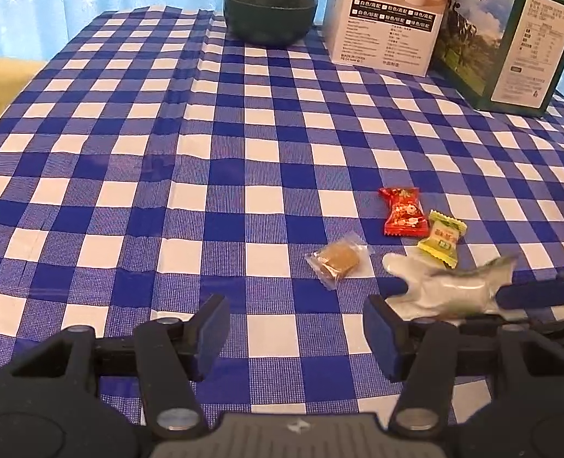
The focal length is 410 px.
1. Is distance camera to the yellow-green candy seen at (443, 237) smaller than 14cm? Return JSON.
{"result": false}
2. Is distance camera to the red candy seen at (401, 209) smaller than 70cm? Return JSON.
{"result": true}
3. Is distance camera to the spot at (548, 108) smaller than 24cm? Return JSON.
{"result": false}
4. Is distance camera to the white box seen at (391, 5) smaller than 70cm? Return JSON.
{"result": true}
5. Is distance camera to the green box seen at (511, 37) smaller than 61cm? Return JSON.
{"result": true}
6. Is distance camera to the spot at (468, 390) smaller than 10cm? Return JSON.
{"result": false}
